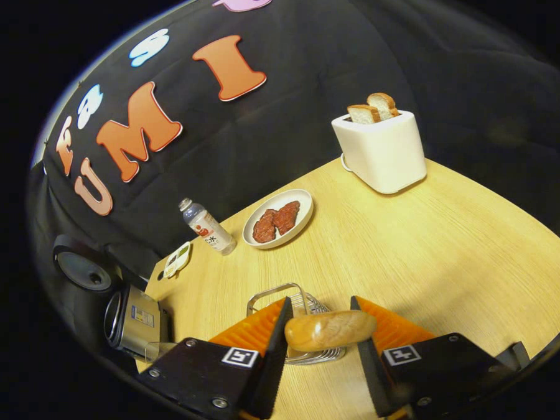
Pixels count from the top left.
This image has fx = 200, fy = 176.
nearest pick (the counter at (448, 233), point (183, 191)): counter at (448, 233)
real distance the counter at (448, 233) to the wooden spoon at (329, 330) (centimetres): 25.2
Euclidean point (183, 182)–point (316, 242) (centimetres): 55.7
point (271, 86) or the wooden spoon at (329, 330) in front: wooden spoon at (329, 330)
